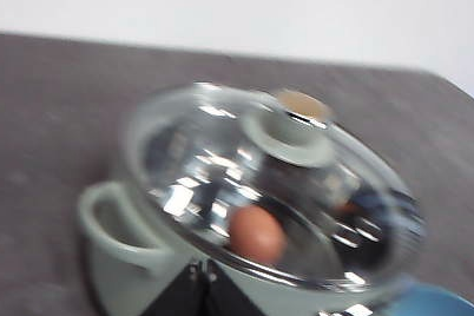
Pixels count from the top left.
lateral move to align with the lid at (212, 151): right by 0.010 m
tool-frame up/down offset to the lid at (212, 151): down by 0.085 m
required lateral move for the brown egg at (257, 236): right
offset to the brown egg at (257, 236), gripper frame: right by 0.046 m, down by 0.134 m and forward by 0.278 m
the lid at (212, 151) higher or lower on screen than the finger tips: higher
